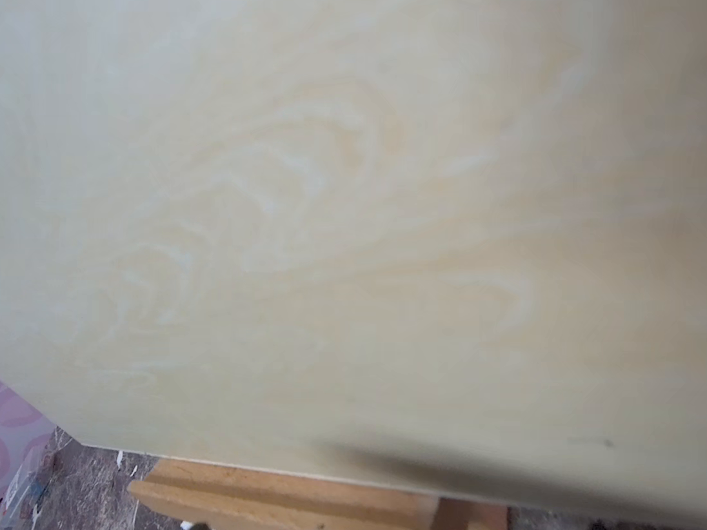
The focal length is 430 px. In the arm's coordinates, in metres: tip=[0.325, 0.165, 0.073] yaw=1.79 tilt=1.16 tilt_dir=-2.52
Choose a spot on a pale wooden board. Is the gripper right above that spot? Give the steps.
Pale wooden board: pixel (506, 185)
Spot straight below the gripper: (539, 514)
Gap right in the picture ≈ 0.054 m (measured in the arm's xy plane; from this camera angle, the point appears left of the landing spot)
Gap up in the picture ≈ 0.029 m
Picture right, in the arm's axes = (cos(yaw), sin(yaw)) = (cos(1.79), sin(1.79)) = (-0.217, 0.976)
Picture up, in the arm's axes = (-sin(yaw), cos(yaw)) = (-0.976, -0.217)
Move = gap right * picture right + gap up * picture up = 0.054 * (-0.217, 0.976) + 0.029 * (-0.976, -0.217) = (-0.040, 0.046) m
Target = tip + move = (0.325, 0.165) + (-0.040, 0.046) = (0.285, 0.211) m
Distance to move = sqrt((-0.040)^2 + 0.046^2) = 0.061 m
Lined up (within 0.02 m)? 0.061 >= 0.02, so no
